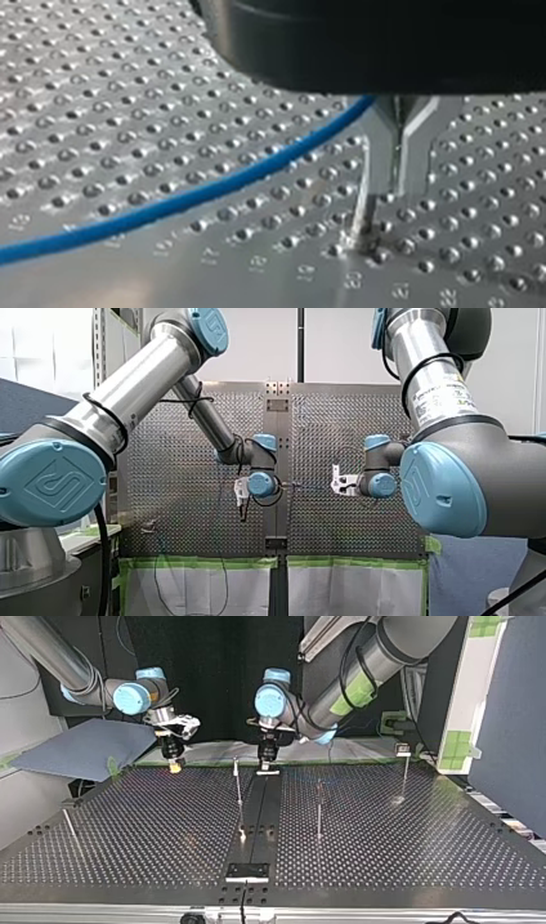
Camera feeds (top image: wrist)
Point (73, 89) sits 373 mm from the camera.
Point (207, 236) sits 298 mm from the camera.
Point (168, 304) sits 269 mm from the camera.
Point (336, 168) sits 338 mm from the camera.
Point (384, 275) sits 286 mm from the camera.
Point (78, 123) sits 352 mm from the camera.
